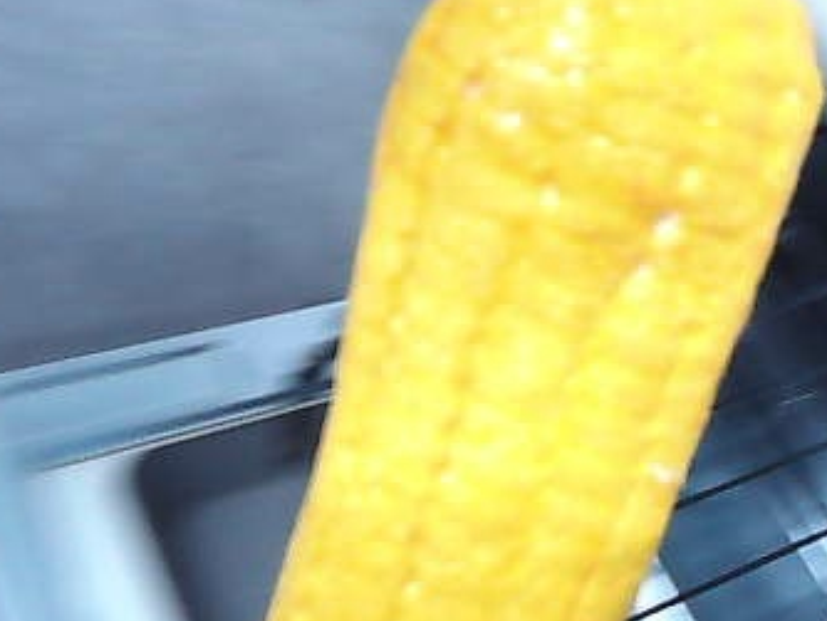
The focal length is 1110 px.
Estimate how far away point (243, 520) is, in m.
0.35
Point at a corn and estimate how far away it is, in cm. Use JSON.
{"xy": [602, 110], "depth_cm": 9.0}
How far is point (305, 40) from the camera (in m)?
0.48
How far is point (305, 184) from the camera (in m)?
0.44
